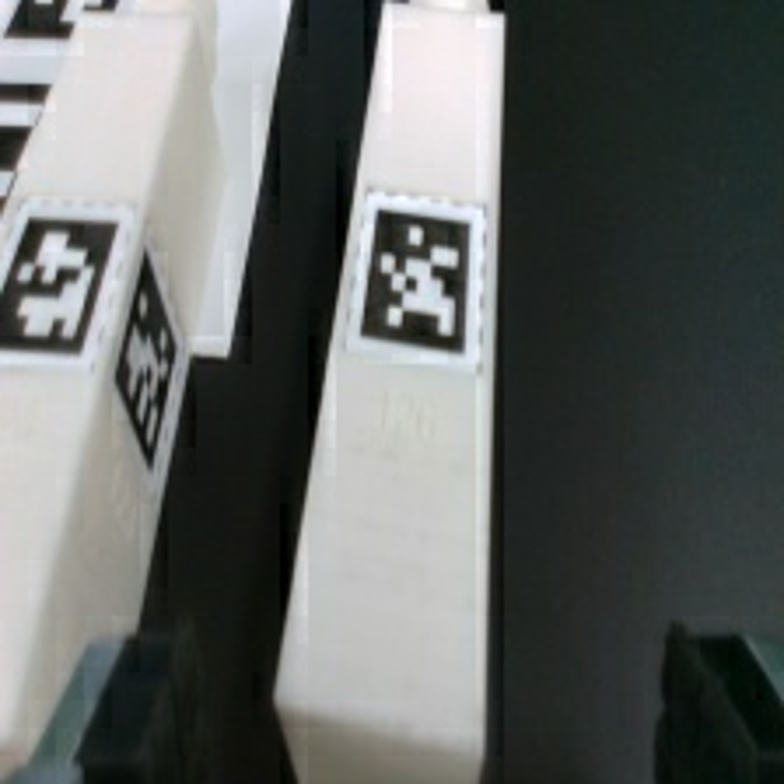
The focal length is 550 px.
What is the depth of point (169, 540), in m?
0.123
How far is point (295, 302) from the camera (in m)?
0.147
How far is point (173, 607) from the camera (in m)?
0.117
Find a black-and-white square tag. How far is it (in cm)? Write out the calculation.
Position in the image: (418, 285)
Endpoints: (357, 273), (482, 286)
Size in the image = √((482 - 357)² + (286 - 273)²) = 126 px
Actual size ≈ 2.4 cm
Depth = focal length · actual size / size in the image = 550 · 2.4 / 126 = 10.5 cm
